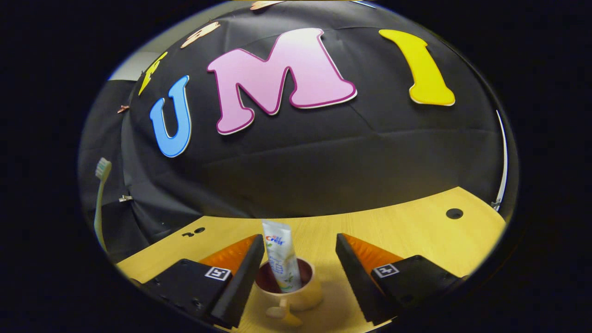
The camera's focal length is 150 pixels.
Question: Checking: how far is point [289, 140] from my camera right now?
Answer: ~34.9 centimeters

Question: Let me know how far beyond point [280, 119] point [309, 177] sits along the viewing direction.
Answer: ~5.1 centimeters

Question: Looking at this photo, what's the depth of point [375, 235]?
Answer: ~26.7 centimeters

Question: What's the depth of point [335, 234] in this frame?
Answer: ~32.2 centimeters

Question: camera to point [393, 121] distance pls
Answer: ~27.5 centimeters

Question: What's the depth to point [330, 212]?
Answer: ~41.6 centimeters

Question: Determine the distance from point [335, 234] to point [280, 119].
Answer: ~33.7 centimeters

